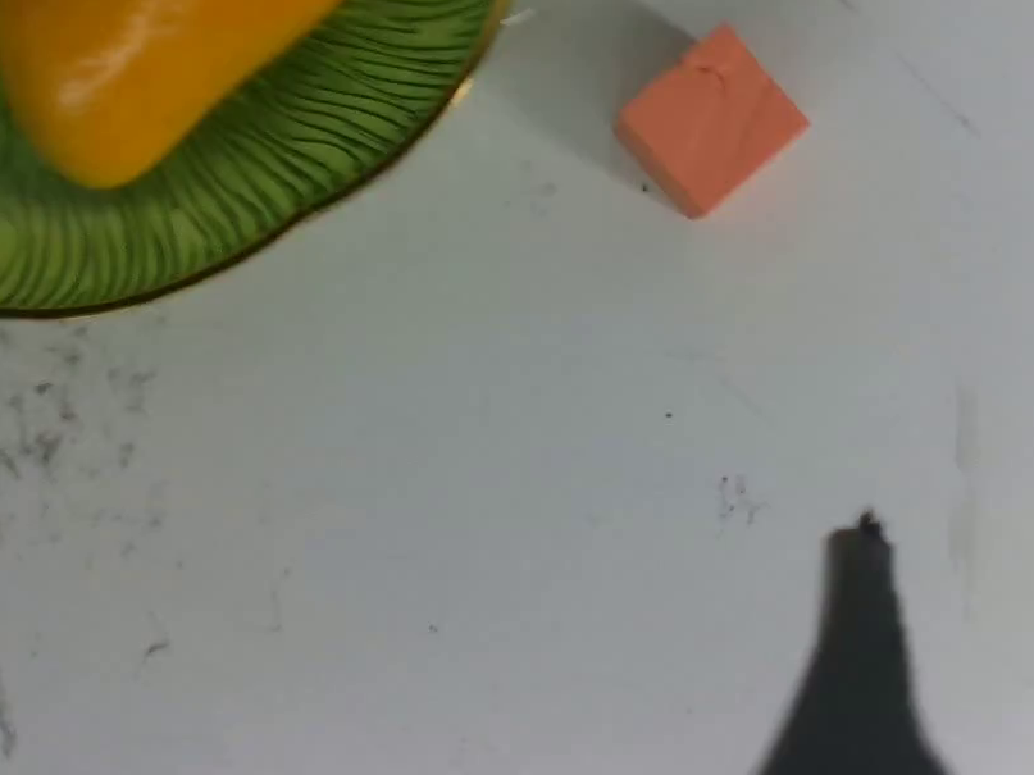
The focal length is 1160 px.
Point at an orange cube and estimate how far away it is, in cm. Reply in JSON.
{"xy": [710, 121], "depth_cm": 29.0}
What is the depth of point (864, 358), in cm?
32.8
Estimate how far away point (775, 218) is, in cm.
32.7
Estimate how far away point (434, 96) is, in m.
0.295
